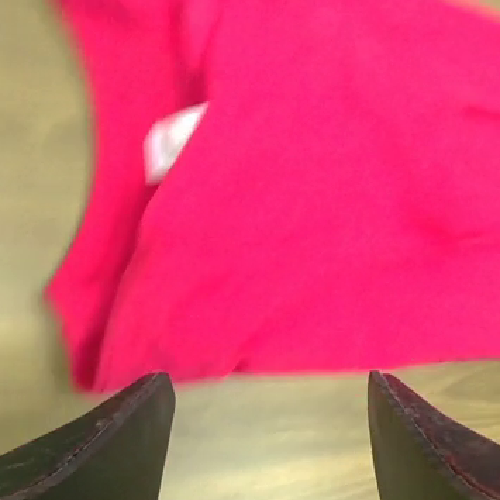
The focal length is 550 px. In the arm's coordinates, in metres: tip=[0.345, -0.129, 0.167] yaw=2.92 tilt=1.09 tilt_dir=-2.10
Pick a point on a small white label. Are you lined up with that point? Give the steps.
Small white label: pixel (169, 133)
Going straight down, the gripper lands at: (132, 386)
Offset right in the picture: about 0.012 m
Offset up in the picture: about 0.130 m
Picture right, in the arm's axes = (cos(yaw), sin(yaw)) = (cos(2.92), sin(2.92)) = (-0.976, 0.220)
Picture up, in the arm's axes = (-sin(yaw), cos(yaw)) = (-0.220, -0.976)
Move = offset right * picture right + offset up * picture up = 0.012 * (-0.976, 0.220) + 0.130 * (-0.220, -0.976) = (-0.040, -0.124) m
Goal = tip + move = (0.345, -0.129) + (-0.040, -0.124) = (0.305, -0.253) m
Length of the move = sqrt((-0.040)^2 + (-0.124)^2) = 0.130 m
Lined up (within 0.02 m)? 0.130 >= 0.02, so no
